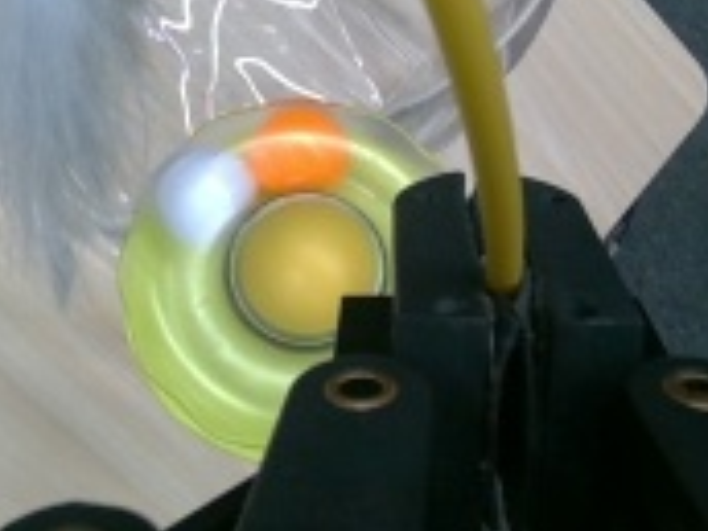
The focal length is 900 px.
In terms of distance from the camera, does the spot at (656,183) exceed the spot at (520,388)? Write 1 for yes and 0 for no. 1
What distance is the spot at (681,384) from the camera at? 73 millimetres.
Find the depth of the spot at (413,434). 69 millimetres.
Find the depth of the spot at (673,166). 1271 millimetres.
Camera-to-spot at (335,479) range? 64 millimetres.
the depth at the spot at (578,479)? 82 millimetres.
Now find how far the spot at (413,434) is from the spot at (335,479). 8 millimetres.
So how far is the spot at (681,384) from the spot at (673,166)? 1284 millimetres.
